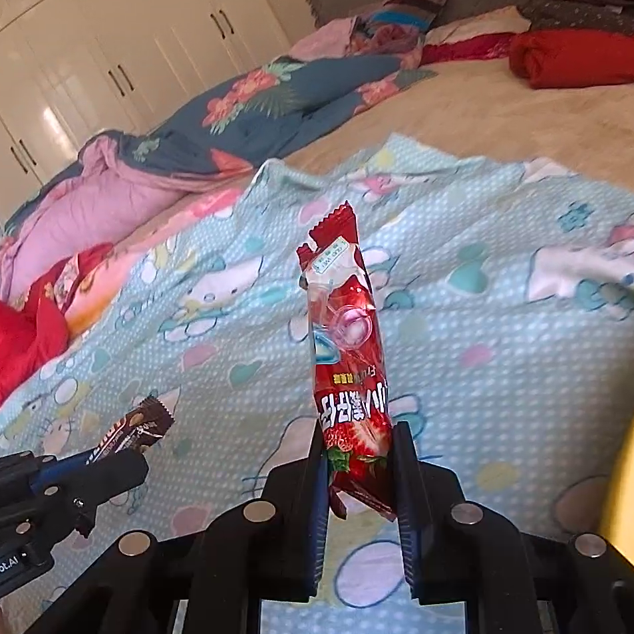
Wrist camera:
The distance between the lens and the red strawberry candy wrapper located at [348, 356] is 12.2 cm.
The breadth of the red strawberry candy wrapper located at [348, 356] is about 2.1 cm.
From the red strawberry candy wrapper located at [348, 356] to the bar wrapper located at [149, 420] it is 11.4 cm.
